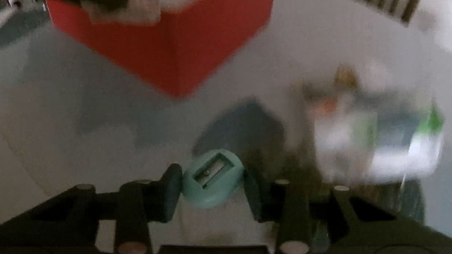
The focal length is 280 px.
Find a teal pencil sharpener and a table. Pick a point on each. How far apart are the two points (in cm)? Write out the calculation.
Teal pencil sharpener: at (212, 179), depth ≈ 12.4 cm
Table: at (48, 119), depth ≈ 25.8 cm
Gap in the image plane ≈ 18.0 cm
Depth gap = 25.8 - 12.4 = 13.4 cm
Total distance = √(gap in the image plane² + depth gap²) = √(18.0² + 13.4²) = 22.4 cm
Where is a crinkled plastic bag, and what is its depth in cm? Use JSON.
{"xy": [378, 141], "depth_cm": 16.7}
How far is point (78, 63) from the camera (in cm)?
31.9
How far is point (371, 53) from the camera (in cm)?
36.7
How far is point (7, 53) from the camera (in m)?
0.331
